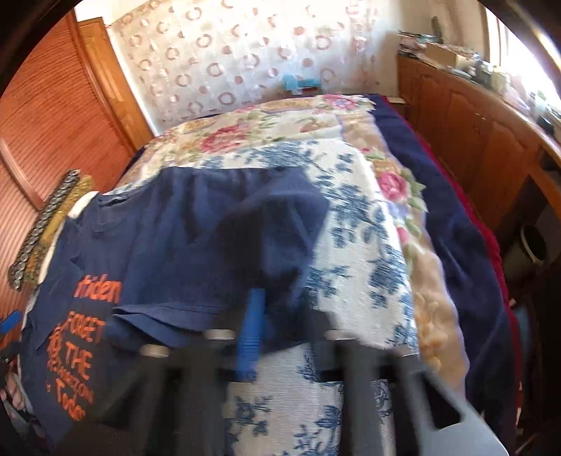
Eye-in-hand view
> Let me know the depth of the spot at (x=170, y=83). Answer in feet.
roughly 4.7 ft
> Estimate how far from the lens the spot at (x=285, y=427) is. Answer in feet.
roughly 0.3 ft
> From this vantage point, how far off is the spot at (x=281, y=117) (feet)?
roughly 3.1 ft
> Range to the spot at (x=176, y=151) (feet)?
roughly 3.2 ft
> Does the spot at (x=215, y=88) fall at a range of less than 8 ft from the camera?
yes
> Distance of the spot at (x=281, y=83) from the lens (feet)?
roughly 4.9 ft
